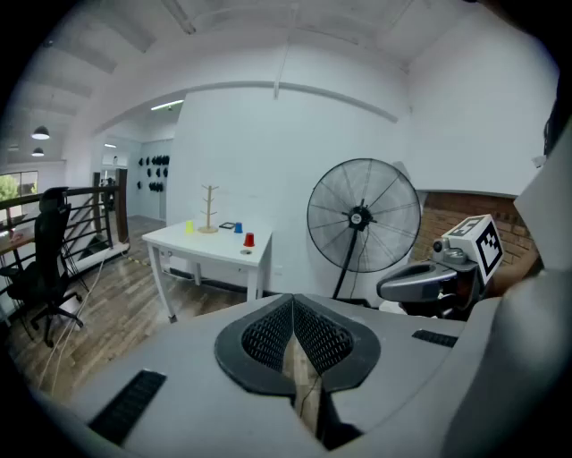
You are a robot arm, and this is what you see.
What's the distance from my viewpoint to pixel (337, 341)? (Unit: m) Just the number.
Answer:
0.059
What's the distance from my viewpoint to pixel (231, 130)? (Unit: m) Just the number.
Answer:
1.021
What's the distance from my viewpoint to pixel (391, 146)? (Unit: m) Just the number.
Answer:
1.044
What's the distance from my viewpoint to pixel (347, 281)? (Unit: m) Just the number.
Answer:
1.386
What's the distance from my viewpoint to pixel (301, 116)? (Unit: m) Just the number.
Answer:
1.000
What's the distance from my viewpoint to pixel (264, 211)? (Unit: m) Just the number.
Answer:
1.203
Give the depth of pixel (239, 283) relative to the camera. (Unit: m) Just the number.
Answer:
1.397
